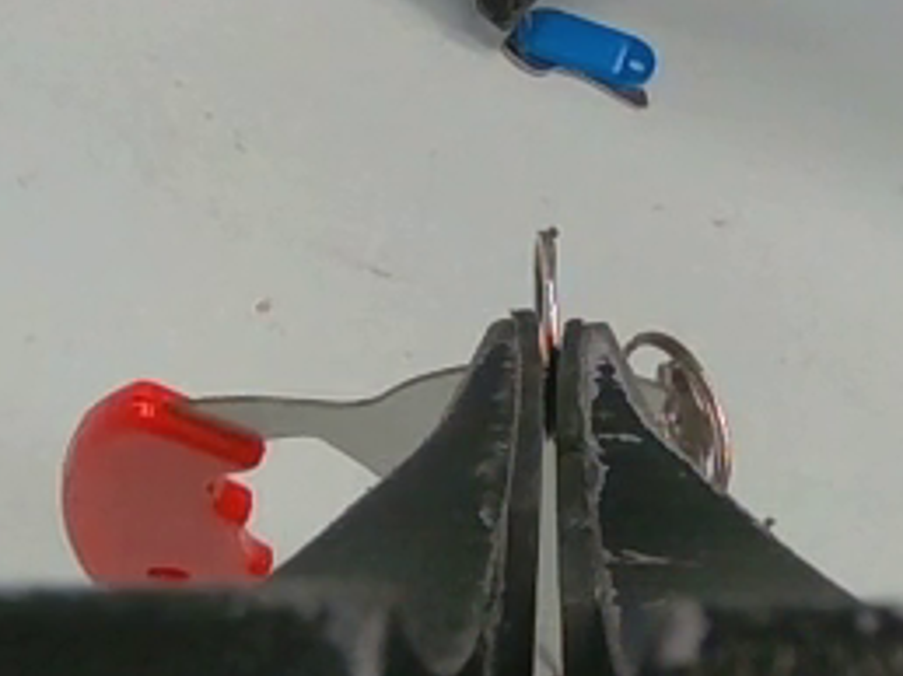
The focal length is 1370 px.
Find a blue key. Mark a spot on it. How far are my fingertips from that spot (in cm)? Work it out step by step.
Where the fingertips would meet: pixel (548, 355), depth ≈ 14.9 cm
Blue key: pixel (586, 54), depth ≈ 46.4 cm
Forward = object depth - fingertip depth = 46.4 - 14.9 = 31.5 cm
Right of the fingertips ≈ 0.9 cm
Down from the fingertips ≈ -6.5 cm
Straight-line distance = √(forward² + right² + down²) = √(31.5² + 0.9² + (-6.5)²) = 32.2 cm
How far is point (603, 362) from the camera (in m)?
0.129
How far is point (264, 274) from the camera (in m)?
0.417
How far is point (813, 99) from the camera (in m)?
0.471
